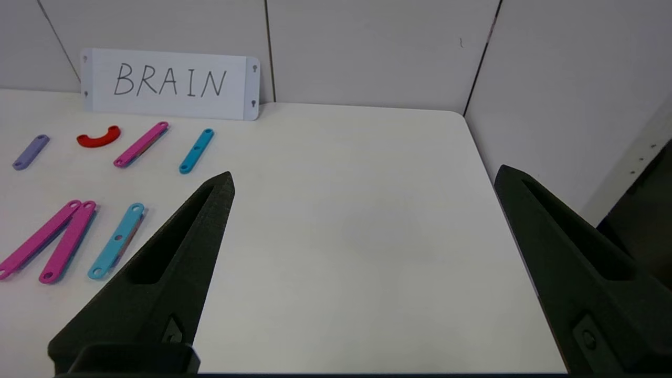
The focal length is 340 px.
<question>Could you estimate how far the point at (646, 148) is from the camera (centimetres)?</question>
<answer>29.3 cm</answer>
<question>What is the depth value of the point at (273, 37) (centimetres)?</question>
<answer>61.8 cm</answer>
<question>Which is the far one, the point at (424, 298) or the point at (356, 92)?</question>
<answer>the point at (356, 92)</answer>
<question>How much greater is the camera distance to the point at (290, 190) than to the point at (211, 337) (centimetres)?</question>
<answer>16.6 cm</answer>
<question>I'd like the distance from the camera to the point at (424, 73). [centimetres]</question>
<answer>65.5 cm</answer>
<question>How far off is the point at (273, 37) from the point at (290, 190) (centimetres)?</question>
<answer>29.8 cm</answer>
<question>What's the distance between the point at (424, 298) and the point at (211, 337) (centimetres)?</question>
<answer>23.8 cm</answer>
